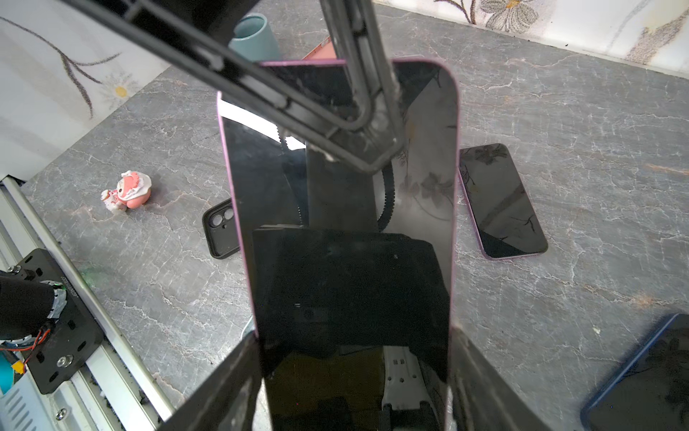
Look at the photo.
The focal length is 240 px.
Q1. What depth would a depth sensor at the camera report for the dark phone located at column 506, row 220 (inches)? Digits only.
A1. 11.5

Q2. From this vantage point, how far off is the blue-edged phone located at column 642, row 400 (inches)? Digits only.
A2. 8.3

Q3. How wide is the dark phone located at column 506, row 220, for grasping purposes (inches)? Digits only.
A3. 2.8

Q4. Longest visible extent of the dark phone located at column 506, row 220 (inches)? Digits only.
A4. 5.7

